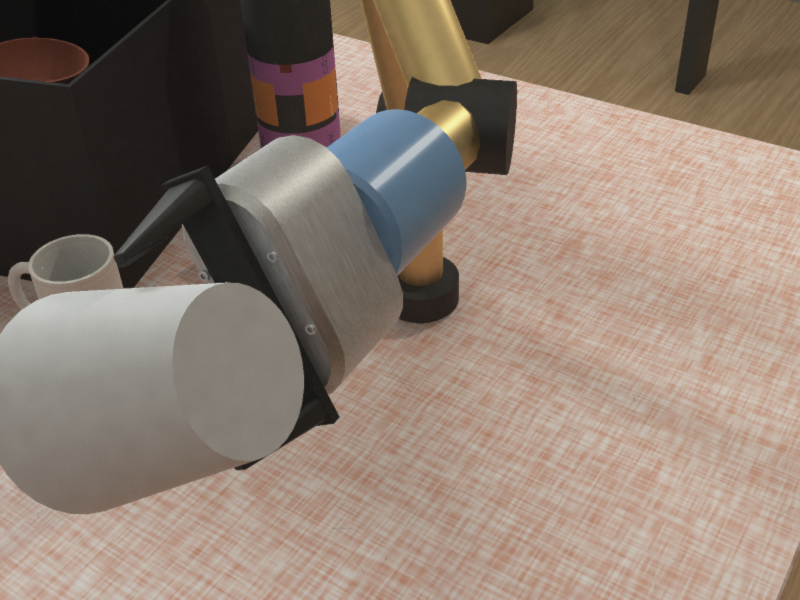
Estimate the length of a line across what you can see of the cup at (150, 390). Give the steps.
Physical span ≈ 7.3 cm
Endpoints: (144, 287), (156, 493)
Span in the image = √((156 - 144)² + (493 - 287)²) = 206 px
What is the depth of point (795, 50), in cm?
271.8
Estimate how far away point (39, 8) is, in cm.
120.7
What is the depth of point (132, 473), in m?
0.332
